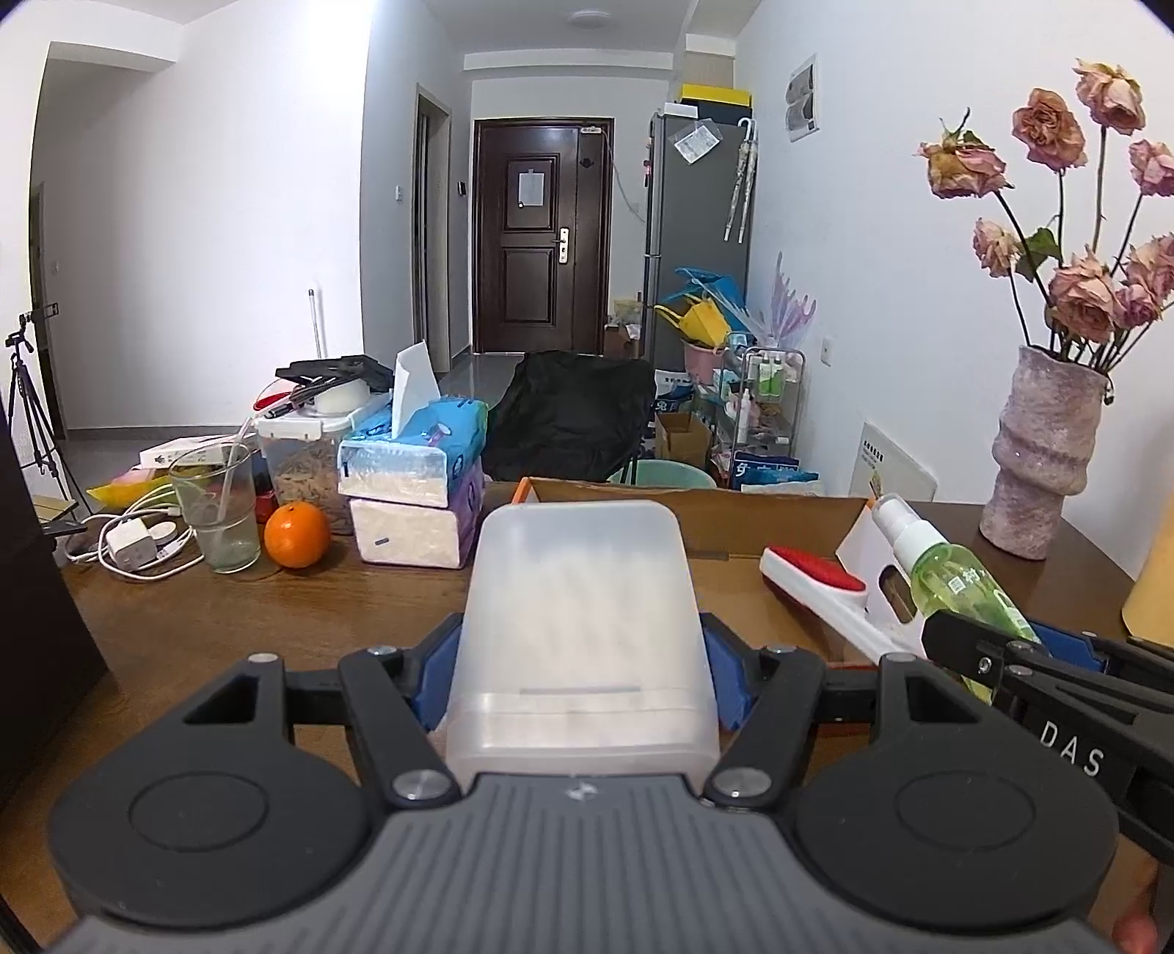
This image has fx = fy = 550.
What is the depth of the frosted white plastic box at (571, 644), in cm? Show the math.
Actual size ≈ 5.0 cm
Edge pixels: (460, 644), (704, 646)
Size in pixels = sqrt((704 - 460)^2 + (646 - 644)^2) = 244 px
Distance = focal length * actual size / size in pixels = 550 * 5.0 / 244 = 11.3 cm
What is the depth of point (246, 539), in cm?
45.4
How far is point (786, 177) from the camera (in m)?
2.062
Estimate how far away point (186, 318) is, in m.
2.455
